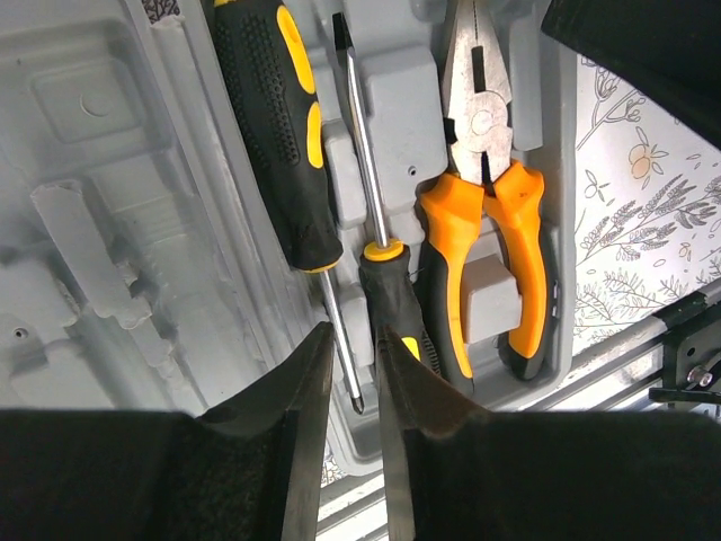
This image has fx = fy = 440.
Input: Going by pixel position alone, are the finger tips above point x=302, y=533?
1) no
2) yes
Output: 2)
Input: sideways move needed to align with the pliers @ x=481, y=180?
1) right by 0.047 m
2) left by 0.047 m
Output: 1)
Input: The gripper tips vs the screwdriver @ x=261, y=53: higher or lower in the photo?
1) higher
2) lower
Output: 2)
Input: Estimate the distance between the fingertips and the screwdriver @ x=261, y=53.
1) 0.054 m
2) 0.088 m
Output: 2)
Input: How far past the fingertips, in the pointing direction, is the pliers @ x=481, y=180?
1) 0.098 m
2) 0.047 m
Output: 2)
